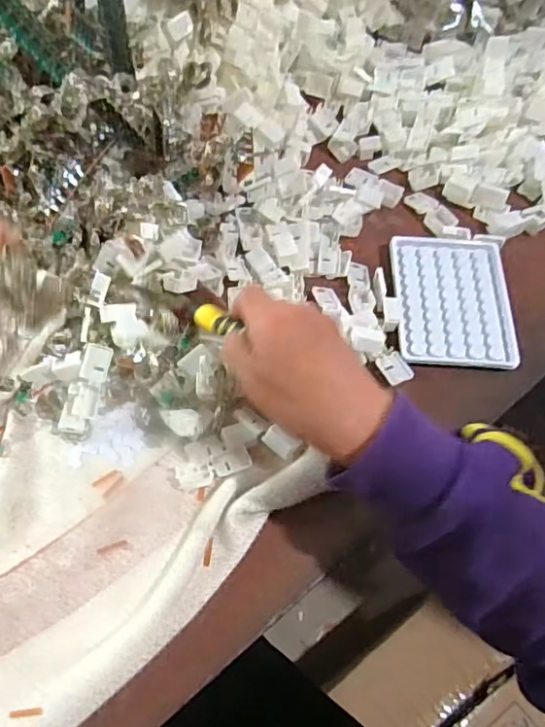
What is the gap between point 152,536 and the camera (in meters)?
0.372

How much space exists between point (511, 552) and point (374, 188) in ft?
1.295

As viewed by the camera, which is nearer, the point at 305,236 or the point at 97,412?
the point at 97,412

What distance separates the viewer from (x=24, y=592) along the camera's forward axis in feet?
1.113

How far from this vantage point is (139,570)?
35.6 centimetres

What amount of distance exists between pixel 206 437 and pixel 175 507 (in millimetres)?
60

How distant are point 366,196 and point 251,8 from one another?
0.242 m

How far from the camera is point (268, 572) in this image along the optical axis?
374mm

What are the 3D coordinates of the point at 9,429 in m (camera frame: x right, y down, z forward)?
(-0.207, 0.053, 0.400)

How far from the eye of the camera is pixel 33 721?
290 millimetres

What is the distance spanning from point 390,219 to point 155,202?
0.741 ft

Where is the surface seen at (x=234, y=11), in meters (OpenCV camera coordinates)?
(-0.049, -0.343, 0.627)

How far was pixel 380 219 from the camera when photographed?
1.903 ft

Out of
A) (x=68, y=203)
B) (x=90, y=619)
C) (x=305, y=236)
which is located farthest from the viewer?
(x=305, y=236)

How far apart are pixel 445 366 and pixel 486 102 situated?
11.64 inches

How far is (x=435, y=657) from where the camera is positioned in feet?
2.845

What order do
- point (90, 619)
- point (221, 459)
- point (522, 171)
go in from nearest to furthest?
point (90, 619) → point (221, 459) → point (522, 171)

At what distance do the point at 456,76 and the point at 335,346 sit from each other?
0.469m

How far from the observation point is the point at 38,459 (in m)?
0.393

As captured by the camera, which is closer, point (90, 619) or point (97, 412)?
point (90, 619)

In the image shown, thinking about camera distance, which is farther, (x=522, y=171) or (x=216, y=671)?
(x=522, y=171)

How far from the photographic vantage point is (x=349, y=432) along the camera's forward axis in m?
0.312

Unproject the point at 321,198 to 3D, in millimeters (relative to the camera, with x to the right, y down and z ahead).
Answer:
(37, -148, 577)
